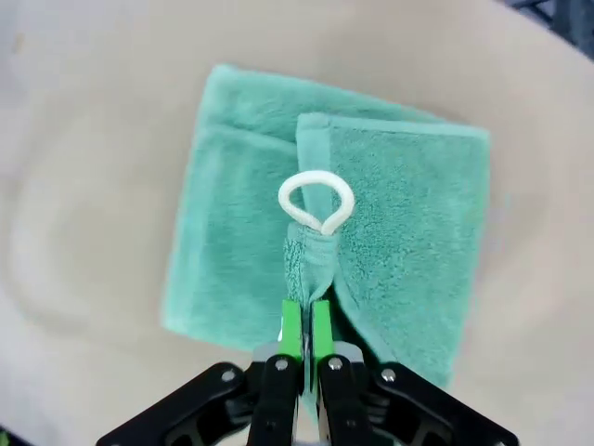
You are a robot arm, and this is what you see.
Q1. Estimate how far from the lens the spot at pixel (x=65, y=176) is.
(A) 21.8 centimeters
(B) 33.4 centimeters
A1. A

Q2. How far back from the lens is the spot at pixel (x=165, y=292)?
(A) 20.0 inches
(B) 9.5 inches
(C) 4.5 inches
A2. B

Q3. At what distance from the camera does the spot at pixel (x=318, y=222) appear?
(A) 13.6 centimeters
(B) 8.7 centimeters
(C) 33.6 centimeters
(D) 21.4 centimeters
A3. A

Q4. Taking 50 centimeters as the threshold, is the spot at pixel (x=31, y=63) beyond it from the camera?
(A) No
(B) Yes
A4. A

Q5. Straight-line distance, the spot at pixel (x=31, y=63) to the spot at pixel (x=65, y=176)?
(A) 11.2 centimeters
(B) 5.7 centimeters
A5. A

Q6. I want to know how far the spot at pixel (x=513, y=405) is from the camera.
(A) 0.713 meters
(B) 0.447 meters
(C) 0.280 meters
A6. C

